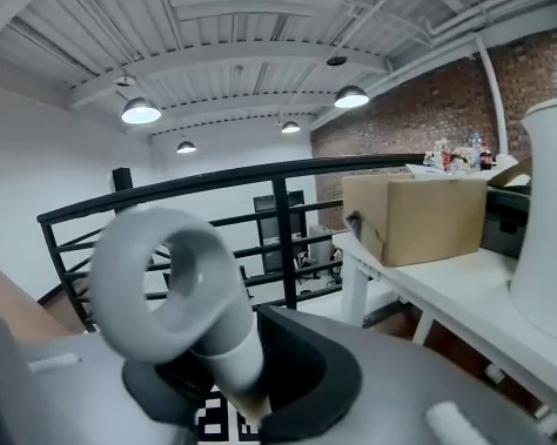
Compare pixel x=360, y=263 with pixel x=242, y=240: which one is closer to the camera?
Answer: pixel x=360, y=263
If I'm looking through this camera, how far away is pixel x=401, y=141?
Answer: Maybe 2.98m.
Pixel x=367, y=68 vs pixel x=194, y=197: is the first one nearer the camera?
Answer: Yep
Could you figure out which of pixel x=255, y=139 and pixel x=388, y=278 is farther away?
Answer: I think pixel x=255, y=139.
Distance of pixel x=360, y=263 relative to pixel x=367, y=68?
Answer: The distance is about 3.81m.
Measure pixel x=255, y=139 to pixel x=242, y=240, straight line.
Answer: About 3.45m, straight-line.
